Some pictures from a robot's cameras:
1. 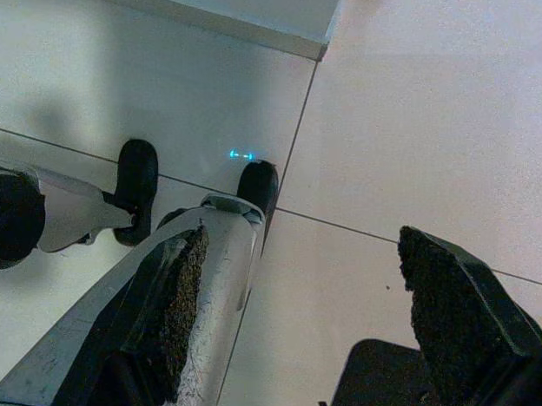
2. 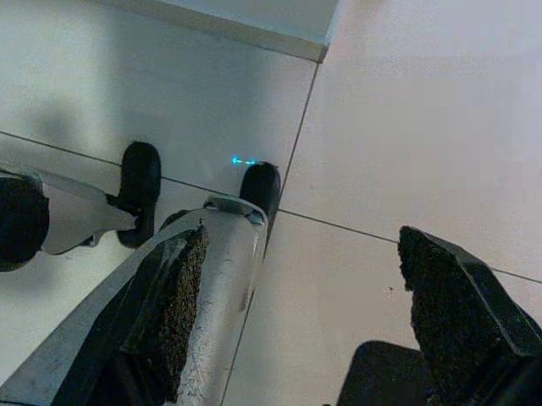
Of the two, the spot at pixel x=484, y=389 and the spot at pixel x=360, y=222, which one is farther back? The spot at pixel x=360, y=222
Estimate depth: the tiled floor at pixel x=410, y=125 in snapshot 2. 60.3 centimetres
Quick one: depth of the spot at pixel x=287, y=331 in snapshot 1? 68.6 centimetres
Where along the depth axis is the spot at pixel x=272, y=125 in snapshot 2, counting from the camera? 61.7 centimetres
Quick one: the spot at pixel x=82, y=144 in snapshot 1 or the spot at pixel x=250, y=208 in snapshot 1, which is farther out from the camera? The spot at pixel x=82, y=144 in snapshot 1
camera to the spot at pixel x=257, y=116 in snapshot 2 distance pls 61.6 centimetres
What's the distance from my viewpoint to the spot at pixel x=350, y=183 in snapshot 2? 62.6 centimetres
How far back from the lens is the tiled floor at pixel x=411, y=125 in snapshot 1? 60.3 centimetres
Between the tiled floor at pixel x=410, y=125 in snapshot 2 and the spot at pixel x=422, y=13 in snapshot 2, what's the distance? 18.2 centimetres
